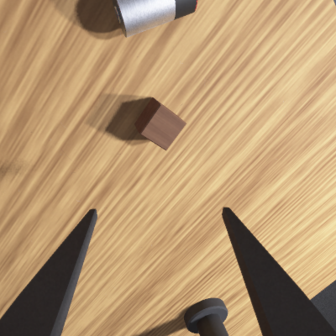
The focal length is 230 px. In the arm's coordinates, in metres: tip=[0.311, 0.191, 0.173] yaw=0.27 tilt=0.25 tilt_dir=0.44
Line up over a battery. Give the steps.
Battery: at (153, 1)
Where the gripper would land: (129, 136)
Error right in the image ≈ 0.022 m
Error up in the image ≈ 0.114 m
Image right, in the arm's axes = (cos(yaw), sin(yaw)) = (cos(0.27), sin(0.27)) = (0.964, 0.267)
Image up, in the arm's axes = (-sin(yaw), cos(yaw)) = (-0.267, 0.964)
Move = error right * image right + error up * image up = 0.022 * (0.964, 0.267) + 0.114 * (-0.267, 0.964) = (-0.009, 0.116) m
Target = tip + move = (0.311, 0.191) + (-0.009, 0.116) = (0.302, 0.307) m
Distance to move = sqrt((-0.009)^2 + 0.116^2) = 0.116 m
Lined up before moving (within 0.02 m)? 0.116 >= 0.02, so no
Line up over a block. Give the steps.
Block: at (159, 124)
Where the gripper would land: (129, 136)
Error right in the image ≈ 0.026 m
Error up in the image ≈ 0.021 m
Image right, in the arm's axes = (cos(yaw), sin(yaw)) = (cos(0.27), sin(0.27)) = (0.964, 0.267)
Image up, in the arm's axes = (-sin(yaw), cos(yaw)) = (-0.267, 0.964)
Move = error right * image right + error up * image up = 0.026 * (0.964, 0.267) + 0.021 * (-0.267, 0.964) = (0.019, 0.027) m
Target = tip + move = (0.311, 0.191) + (0.019, 0.027) = (0.330, 0.218) m
Distance to move = sqrt(0.019^2 + 0.027^2) = 0.033 m
Lined up before moving (within 0.02 m)? 0.033 >= 0.02, so no
